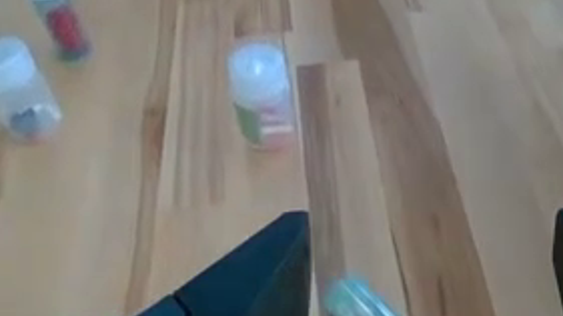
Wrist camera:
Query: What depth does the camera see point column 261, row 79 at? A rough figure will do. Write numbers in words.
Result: Three hundred seventy-two millimetres
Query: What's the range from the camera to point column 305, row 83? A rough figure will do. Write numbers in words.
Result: Four hundred forty-five millimetres
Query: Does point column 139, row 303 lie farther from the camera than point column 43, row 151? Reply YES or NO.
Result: NO
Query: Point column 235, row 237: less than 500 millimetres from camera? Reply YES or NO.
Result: YES
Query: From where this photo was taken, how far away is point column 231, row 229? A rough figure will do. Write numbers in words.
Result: Three hundred seventy-five millimetres
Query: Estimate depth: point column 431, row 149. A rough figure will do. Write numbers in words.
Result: Three hundred ninety-four millimetres
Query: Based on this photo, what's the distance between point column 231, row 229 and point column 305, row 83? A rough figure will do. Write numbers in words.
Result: One hundred twenty-three millimetres
